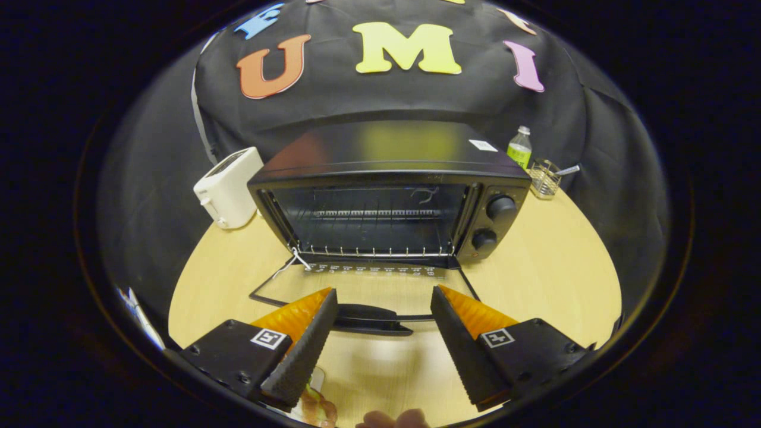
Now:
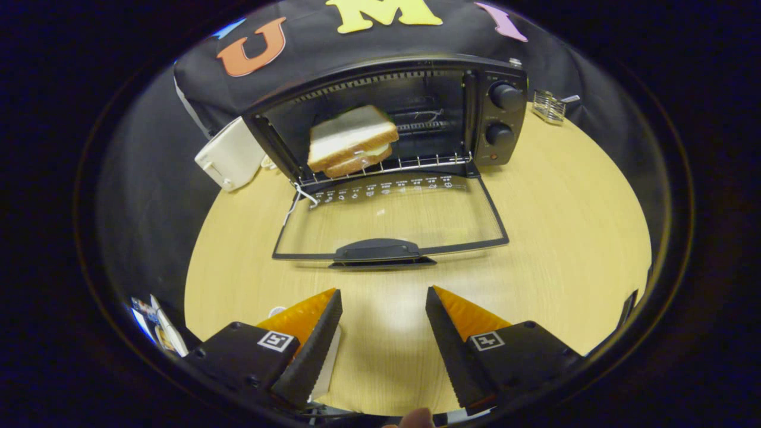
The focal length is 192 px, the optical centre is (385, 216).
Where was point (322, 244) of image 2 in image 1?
hidden
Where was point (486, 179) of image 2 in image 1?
[465, 271]
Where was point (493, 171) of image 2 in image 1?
[473, 263]
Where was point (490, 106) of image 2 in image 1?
[483, 218]
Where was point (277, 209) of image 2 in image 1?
[271, 265]
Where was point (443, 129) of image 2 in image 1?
[435, 217]
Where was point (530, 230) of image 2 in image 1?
hidden
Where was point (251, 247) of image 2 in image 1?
[245, 295]
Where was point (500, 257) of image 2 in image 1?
hidden
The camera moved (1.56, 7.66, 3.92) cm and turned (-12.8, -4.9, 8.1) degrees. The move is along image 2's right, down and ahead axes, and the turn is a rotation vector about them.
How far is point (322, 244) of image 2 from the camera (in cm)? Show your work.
Match in image 1: hidden, so can't triangulate
Depth ≈ 23.6 cm
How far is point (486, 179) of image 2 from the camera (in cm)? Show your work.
Match in image 1: (465, 271)
Lens distortion: too large to triangulate
Depth ≈ 25.0 cm
